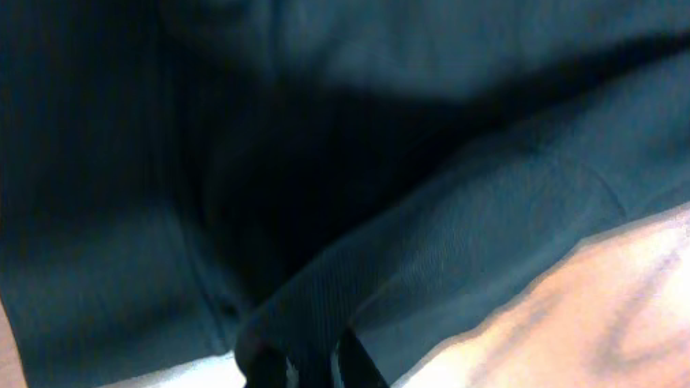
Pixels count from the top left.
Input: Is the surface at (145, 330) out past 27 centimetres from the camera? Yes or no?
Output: No
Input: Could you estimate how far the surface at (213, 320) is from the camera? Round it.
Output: The camera is 18 centimetres from the surface at (213, 320).
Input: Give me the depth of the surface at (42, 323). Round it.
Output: 16 centimetres from the camera.
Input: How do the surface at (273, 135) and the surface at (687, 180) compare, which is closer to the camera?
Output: The closer one is the surface at (273, 135).
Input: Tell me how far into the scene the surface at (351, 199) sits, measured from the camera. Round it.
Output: Looks like 19 centimetres.
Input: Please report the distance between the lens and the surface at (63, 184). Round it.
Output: The depth is 16 centimetres.
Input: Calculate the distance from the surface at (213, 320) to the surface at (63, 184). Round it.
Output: Just about 8 centimetres.
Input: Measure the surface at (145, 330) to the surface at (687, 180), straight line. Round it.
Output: Best guess: 27 centimetres.
